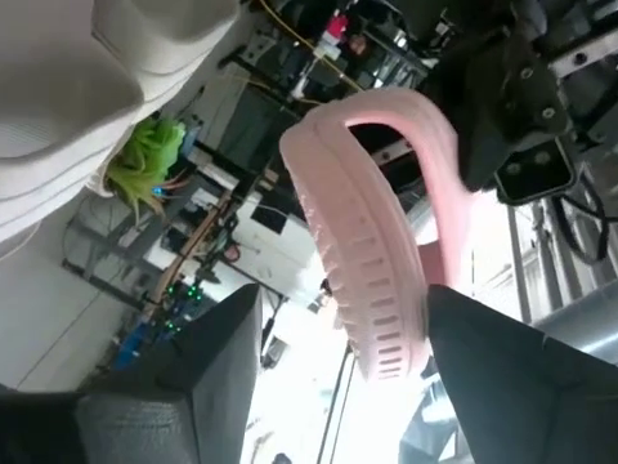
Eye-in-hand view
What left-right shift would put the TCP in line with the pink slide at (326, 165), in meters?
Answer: left 0.007
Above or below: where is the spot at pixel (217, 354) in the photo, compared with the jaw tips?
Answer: below
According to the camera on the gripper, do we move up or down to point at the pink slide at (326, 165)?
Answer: up
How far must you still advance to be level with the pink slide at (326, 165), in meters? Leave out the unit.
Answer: 0.025
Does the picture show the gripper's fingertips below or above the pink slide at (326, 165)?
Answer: below
